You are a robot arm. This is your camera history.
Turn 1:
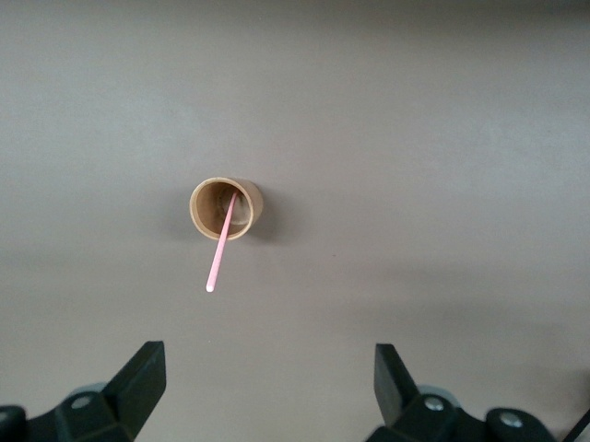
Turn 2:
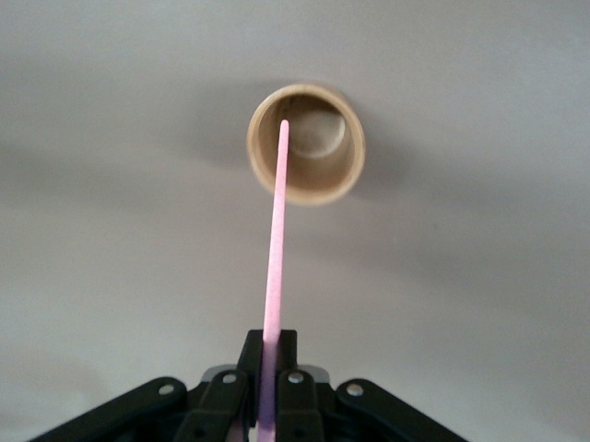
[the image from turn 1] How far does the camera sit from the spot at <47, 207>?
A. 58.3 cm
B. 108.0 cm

A

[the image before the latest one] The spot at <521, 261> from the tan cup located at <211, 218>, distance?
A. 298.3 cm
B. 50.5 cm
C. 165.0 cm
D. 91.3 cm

B

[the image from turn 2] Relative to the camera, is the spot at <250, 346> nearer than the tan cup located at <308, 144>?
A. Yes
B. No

A

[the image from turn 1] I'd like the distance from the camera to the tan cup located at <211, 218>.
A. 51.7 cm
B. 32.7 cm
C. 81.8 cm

A

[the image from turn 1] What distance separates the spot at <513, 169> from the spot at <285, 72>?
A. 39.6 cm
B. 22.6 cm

A

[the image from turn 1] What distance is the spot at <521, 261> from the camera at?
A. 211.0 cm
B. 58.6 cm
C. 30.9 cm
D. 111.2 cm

B

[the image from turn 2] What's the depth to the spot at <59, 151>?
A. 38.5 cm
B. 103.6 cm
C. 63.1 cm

A

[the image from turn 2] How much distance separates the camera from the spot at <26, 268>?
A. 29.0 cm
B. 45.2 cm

B

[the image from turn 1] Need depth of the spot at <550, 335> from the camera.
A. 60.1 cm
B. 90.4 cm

A

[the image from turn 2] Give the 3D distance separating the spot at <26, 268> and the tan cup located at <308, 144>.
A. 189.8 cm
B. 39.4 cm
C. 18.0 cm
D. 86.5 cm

B

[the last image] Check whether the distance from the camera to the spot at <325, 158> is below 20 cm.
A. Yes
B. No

B

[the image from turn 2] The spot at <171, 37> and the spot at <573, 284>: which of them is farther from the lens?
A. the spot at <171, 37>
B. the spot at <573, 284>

B

